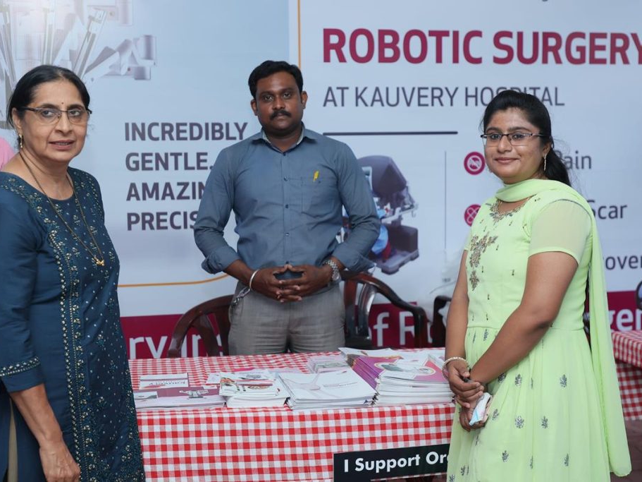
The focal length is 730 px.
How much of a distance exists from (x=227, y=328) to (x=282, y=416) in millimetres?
1345

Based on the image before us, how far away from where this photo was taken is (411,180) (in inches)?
165

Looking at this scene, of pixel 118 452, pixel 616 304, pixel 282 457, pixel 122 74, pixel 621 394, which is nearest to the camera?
pixel 118 452

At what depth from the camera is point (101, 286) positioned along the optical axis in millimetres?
1678

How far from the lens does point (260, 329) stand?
3.06 metres

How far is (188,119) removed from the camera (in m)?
3.89

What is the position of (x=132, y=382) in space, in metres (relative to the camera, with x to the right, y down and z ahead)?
(-0.60, 0.45, 2.31)

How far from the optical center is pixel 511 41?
4230 millimetres

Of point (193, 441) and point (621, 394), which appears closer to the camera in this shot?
point (193, 441)

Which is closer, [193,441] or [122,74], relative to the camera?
[193,441]

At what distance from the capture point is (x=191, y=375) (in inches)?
94.6

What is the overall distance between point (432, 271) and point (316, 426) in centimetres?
234

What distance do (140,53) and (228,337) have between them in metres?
1.62

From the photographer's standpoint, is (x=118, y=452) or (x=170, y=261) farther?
(x=170, y=261)

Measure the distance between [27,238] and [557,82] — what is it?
3.57 metres

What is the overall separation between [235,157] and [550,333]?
68.8 inches

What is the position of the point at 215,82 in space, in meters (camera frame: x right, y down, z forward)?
(-0.56, -0.85, 3.91)

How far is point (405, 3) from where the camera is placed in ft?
13.4

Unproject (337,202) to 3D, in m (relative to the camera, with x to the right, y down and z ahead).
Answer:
(0.07, -0.17, 3.21)

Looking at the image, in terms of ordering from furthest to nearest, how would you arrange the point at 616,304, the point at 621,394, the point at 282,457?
the point at 616,304 > the point at 621,394 > the point at 282,457

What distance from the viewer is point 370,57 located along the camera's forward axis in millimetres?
4065

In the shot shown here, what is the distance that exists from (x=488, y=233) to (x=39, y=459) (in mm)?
1215

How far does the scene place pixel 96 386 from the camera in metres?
1.65
